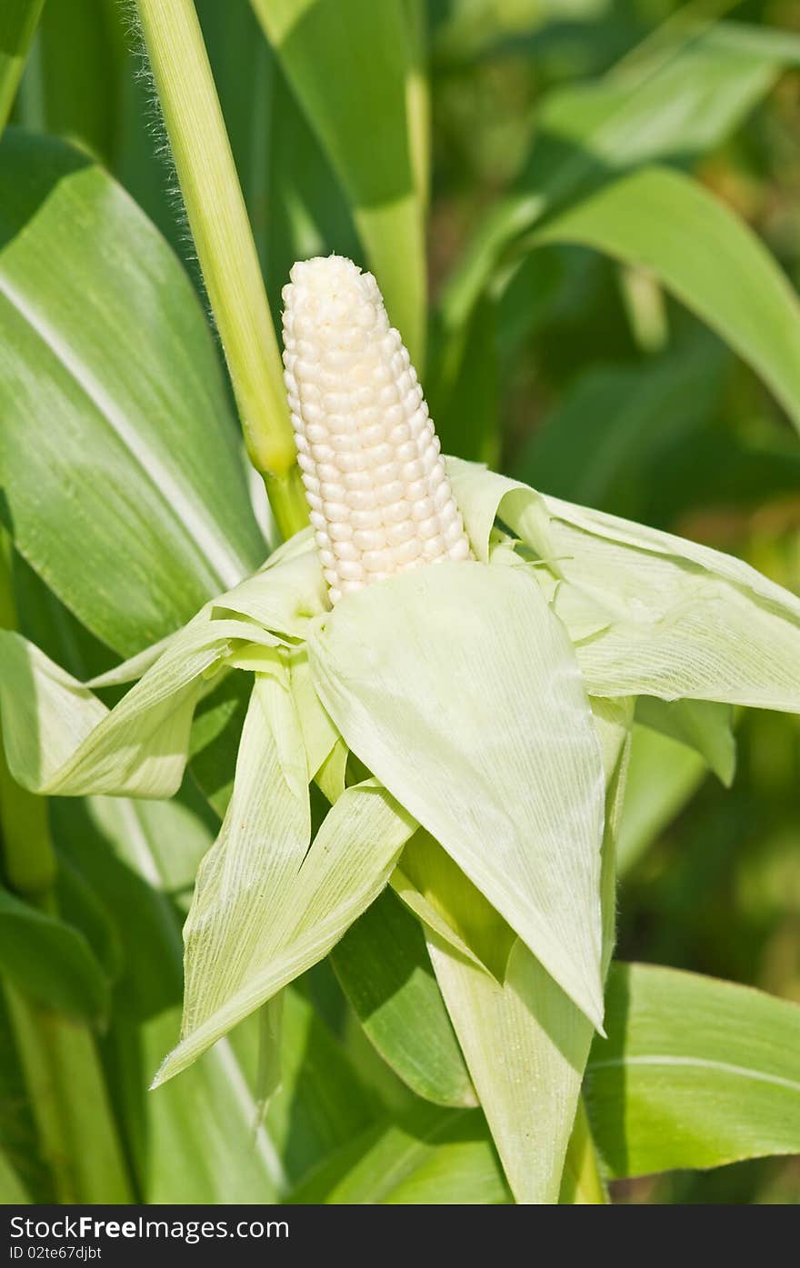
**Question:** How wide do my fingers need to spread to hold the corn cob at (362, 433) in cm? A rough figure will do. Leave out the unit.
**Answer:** 4

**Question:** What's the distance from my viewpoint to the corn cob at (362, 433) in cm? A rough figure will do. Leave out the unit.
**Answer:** 58

